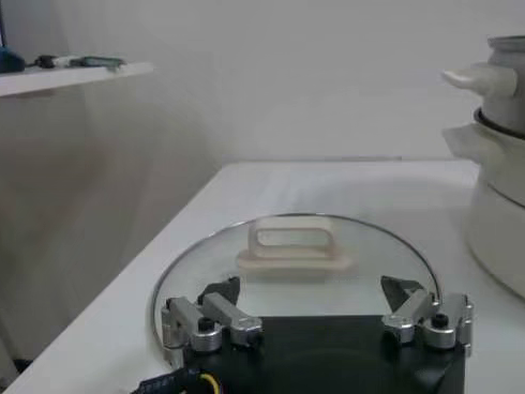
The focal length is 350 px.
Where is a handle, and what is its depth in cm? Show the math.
Location: (484, 78)
Endpoints: (445, 80), (516, 80)
Apparent size = 516 − 445 = 71 px
Real size ≈ 5.5 cm
Distance = focal length × real size ÷ apparent size = 350 × 5.5 ÷ 71 = 27.1 cm
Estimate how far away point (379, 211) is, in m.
0.502
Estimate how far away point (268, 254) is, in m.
0.352
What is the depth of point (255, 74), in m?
0.685
